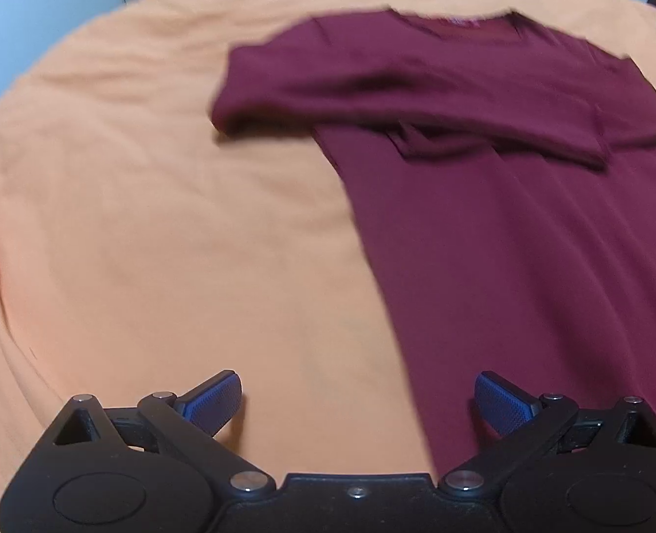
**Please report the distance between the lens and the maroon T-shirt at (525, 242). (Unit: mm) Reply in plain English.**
Looking through the camera, the maroon T-shirt at (525, 242) is about 204 millimeters away.

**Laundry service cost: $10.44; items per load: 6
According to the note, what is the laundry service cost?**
The laundry service cost is $10.44.

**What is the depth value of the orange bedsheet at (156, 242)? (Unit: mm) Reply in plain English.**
From the viewpoint of this photo, the orange bedsheet at (156, 242) is 229 millimeters away.

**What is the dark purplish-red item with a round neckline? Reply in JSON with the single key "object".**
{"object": "shirt"}

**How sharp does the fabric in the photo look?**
Soft and slightly blurry

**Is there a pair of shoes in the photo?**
No, there isn't.

